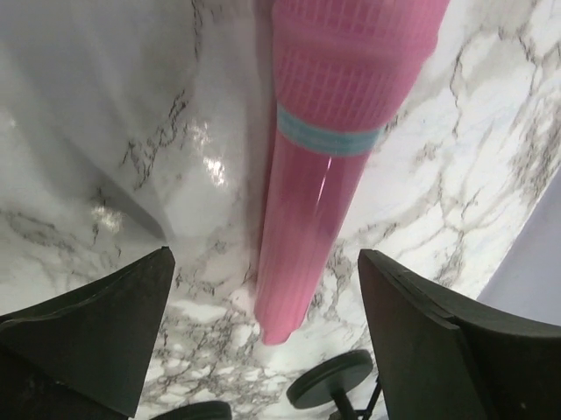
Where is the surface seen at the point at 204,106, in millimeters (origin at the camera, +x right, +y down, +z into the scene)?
(-27, -37, 118)

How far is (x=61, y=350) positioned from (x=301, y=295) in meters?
0.13

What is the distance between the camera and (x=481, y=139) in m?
0.20

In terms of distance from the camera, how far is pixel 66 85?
0.320ft

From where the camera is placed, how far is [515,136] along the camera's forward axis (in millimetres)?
212

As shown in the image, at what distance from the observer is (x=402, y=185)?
0.20 m

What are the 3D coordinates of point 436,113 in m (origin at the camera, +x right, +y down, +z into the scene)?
(0.076, -0.050, 0.168)

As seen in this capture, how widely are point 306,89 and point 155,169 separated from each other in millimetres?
62

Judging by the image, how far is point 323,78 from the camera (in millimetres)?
106

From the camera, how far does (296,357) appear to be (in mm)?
326

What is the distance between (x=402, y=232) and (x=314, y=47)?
168 millimetres

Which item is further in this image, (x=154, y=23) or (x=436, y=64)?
(x=436, y=64)

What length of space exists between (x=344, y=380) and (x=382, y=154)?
311mm

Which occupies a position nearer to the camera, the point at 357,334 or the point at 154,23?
the point at 154,23

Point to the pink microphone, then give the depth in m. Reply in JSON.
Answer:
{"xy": [329, 157], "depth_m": 0.128}

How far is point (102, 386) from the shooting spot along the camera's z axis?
88mm

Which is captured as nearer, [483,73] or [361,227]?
[483,73]

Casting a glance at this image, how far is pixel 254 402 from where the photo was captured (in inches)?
14.73
